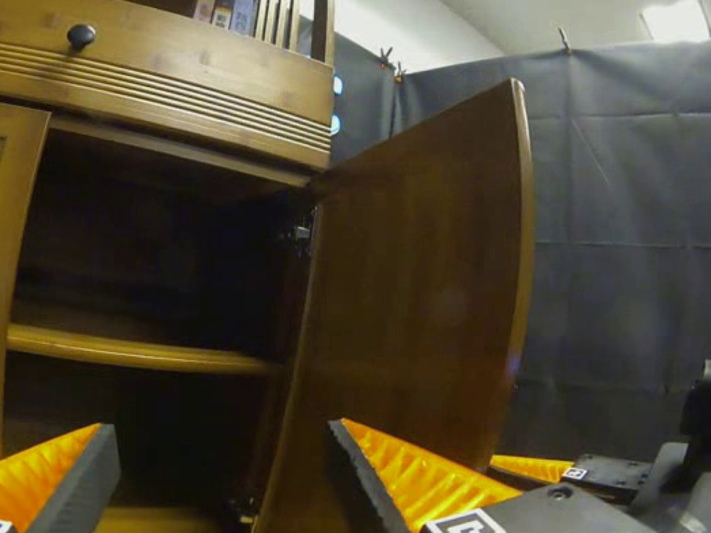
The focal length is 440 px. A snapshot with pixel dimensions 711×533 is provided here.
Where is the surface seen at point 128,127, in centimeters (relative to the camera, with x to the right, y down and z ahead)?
(-19.7, -14.1, 32.8)

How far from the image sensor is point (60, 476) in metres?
0.09

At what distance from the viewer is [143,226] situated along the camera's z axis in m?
0.64

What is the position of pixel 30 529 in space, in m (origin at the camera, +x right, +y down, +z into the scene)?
(-0.063, 0.072, 0.060)

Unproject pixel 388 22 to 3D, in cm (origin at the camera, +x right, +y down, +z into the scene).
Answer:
(24.4, -128.1, 178.4)

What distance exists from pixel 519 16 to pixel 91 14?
8.919 ft

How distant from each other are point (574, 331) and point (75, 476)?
1070 millimetres

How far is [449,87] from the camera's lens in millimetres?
1321

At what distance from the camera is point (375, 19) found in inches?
68.42

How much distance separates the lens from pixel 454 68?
1.31 metres

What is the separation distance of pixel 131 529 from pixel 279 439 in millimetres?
253

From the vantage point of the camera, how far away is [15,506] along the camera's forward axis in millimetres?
68

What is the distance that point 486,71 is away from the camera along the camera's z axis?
4.061 ft

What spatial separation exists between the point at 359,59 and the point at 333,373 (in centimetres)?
131.4

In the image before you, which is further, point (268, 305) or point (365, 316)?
point (268, 305)

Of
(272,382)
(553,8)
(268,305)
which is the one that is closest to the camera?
(272,382)

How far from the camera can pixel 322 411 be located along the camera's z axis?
14.87 inches

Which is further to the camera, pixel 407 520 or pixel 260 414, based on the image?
pixel 260 414

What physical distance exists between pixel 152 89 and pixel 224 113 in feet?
0.25

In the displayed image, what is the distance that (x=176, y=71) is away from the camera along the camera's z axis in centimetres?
34.7

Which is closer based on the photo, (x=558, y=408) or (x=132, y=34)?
(x=132, y=34)

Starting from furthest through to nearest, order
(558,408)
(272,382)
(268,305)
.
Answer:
(558,408) → (268,305) → (272,382)

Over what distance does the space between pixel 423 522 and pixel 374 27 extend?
81.37 inches
